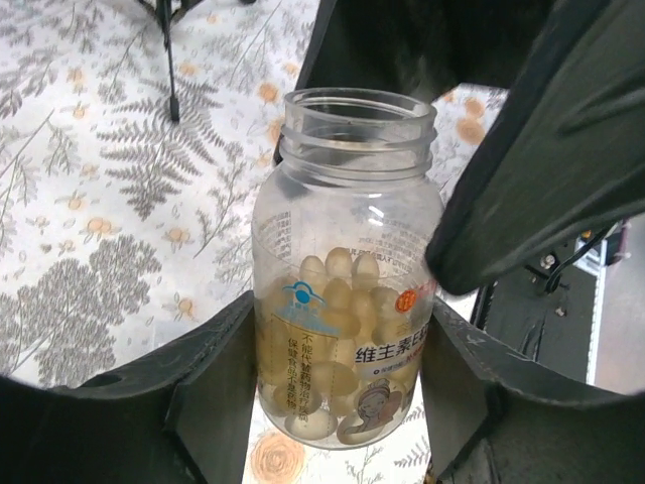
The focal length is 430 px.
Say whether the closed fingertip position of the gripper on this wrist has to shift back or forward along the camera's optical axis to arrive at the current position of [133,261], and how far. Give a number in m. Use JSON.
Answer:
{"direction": "forward", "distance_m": 0.197}

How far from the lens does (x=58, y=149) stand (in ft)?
1.203

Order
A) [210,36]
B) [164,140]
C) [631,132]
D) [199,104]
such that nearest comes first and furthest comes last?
[631,132], [164,140], [199,104], [210,36]

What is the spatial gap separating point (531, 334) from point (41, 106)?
1.608ft

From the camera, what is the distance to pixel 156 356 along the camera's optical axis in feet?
0.295

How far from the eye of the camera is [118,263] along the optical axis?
1.122 feet

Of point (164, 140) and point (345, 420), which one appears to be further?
point (164, 140)

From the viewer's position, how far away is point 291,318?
0.103 meters

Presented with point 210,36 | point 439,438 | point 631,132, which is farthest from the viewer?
point 210,36

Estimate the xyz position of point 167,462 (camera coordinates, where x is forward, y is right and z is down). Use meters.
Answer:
(0.069, -0.024, 0.035)

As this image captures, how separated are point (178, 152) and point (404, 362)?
0.340m

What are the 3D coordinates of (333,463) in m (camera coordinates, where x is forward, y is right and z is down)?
(0.323, 0.008, 0.167)

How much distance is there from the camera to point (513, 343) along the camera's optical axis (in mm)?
405

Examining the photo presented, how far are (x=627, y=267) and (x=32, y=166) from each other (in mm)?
611

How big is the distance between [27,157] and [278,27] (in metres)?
0.289

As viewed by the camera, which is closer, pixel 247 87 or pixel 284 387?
pixel 284 387

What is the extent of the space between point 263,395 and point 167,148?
0.319m

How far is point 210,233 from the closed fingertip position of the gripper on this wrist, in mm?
246

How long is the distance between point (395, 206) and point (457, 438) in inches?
2.00

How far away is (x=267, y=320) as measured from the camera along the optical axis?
0.111 meters

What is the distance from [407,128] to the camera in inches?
3.41

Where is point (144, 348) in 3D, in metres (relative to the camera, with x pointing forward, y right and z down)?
(0.322, -0.130, 0.078)

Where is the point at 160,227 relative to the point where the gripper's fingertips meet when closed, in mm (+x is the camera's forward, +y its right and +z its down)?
(214, -138, -32)

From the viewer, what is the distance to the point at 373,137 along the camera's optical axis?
86 mm

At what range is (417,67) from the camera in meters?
0.149

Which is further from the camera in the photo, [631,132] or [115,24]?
[115,24]

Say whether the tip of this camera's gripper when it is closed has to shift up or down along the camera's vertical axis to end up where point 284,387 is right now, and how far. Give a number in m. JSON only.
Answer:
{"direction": "down", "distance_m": 0.018}
